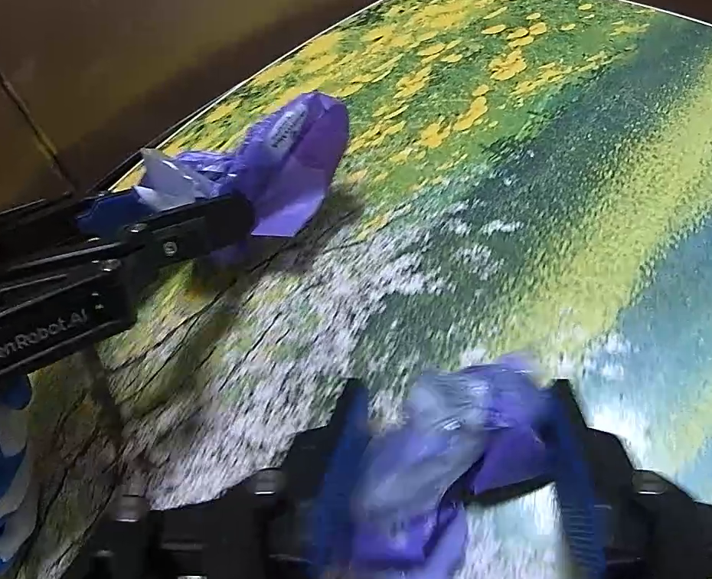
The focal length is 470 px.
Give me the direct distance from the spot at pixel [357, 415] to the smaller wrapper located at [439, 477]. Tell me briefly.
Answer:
Around 25mm, point to point.
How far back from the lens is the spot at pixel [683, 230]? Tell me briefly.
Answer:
Approximately 136mm.
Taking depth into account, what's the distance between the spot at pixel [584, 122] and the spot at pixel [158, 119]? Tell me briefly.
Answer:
About 351mm apart.
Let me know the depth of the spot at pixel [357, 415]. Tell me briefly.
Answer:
Estimated at 112mm.
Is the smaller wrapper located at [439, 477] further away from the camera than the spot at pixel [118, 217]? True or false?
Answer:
false
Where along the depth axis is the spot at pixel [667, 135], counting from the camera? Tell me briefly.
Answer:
162mm from the camera.
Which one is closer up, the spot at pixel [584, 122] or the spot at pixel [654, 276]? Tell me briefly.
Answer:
The spot at pixel [654, 276] is nearer the lens.
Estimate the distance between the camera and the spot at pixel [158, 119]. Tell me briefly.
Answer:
Roughly 379mm.
